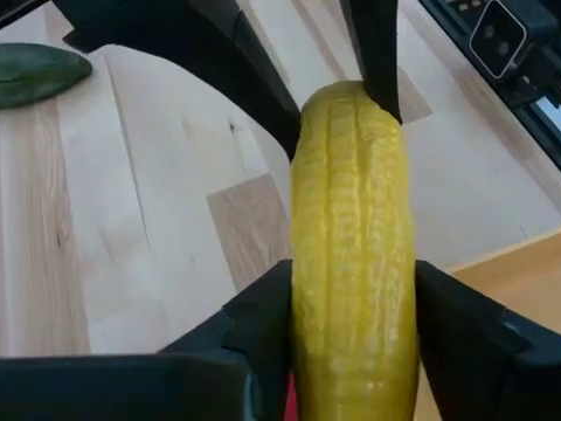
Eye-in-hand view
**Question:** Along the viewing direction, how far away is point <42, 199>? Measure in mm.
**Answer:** about 275 mm

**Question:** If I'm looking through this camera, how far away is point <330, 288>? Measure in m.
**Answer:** about 0.084 m

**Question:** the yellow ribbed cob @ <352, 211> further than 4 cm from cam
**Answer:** yes

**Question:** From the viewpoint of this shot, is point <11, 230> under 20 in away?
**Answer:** yes

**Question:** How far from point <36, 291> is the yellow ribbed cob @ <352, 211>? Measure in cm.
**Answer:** about 23.0 cm

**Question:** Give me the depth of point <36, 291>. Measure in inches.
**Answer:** about 9.6 in

